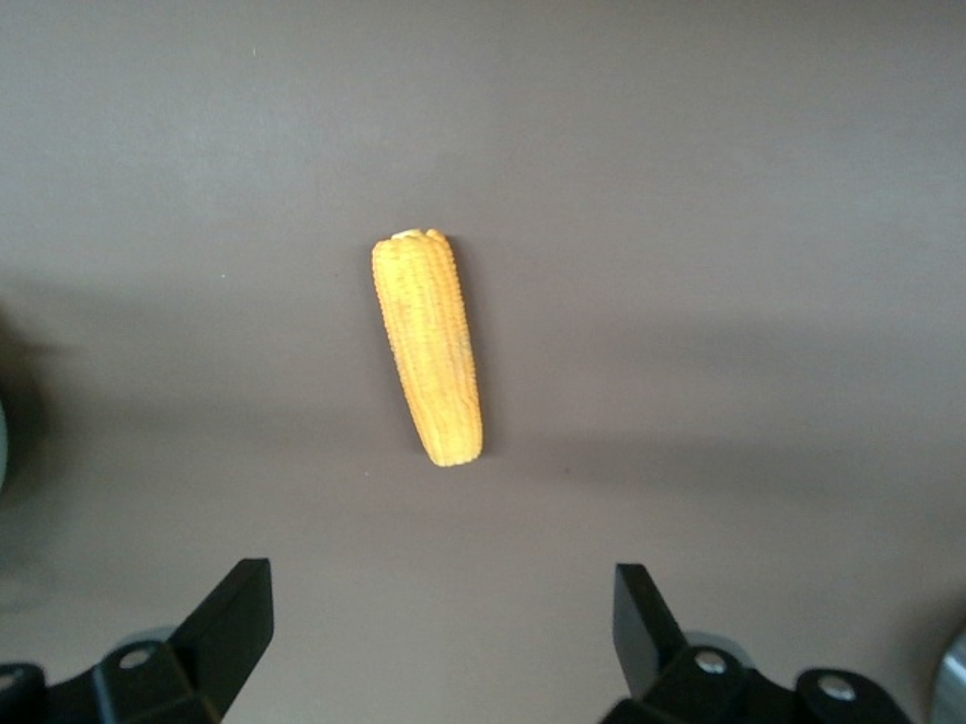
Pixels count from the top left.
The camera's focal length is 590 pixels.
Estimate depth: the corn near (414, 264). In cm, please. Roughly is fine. 35 centimetres, roughly.
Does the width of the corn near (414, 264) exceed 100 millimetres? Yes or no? no
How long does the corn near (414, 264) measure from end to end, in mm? It measures roughly 153 millimetres.
